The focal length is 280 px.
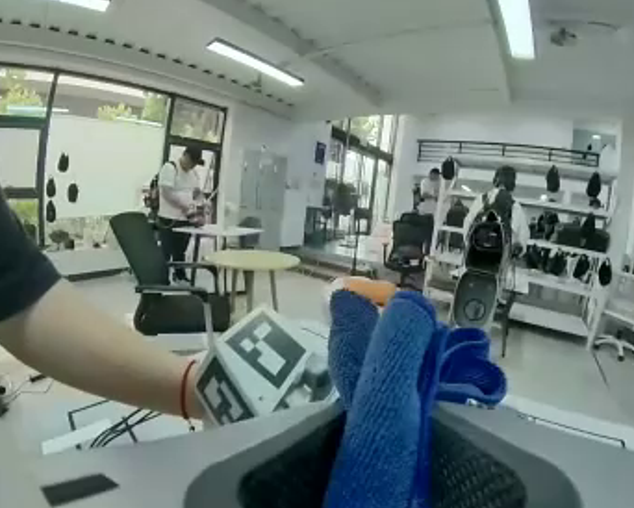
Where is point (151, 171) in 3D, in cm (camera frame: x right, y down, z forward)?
(-251.8, -121.8, 404.2)

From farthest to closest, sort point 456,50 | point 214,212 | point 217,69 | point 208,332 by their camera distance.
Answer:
point 214,212, point 217,69, point 456,50, point 208,332

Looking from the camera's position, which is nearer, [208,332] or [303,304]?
[208,332]

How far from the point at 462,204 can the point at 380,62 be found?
197.9 cm

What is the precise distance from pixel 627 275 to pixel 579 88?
7.151 feet

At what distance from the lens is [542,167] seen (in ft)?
7.362

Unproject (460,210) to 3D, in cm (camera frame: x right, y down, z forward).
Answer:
(162.8, -52.1, 290.7)

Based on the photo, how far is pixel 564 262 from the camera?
213.4 centimetres

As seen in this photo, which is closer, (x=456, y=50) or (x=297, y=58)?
(x=456, y=50)

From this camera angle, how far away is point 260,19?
2.323 meters

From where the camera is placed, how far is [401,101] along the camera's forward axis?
12.159 ft

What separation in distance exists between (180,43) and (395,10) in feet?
8.644

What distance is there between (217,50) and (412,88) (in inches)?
96.28

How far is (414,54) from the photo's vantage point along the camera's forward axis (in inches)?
100.20

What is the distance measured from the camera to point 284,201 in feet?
16.487

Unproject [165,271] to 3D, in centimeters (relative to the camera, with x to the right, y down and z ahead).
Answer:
(-93.5, 10.2, 170.4)

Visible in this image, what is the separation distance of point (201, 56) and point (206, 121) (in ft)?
3.892

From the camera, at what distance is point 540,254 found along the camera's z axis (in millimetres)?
2326

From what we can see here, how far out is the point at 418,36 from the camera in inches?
86.78

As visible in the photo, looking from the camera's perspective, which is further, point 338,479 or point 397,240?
point 397,240

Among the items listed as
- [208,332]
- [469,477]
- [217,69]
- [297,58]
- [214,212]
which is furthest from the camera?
[214,212]

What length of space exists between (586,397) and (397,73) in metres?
3.900

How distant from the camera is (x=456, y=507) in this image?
0.066 m
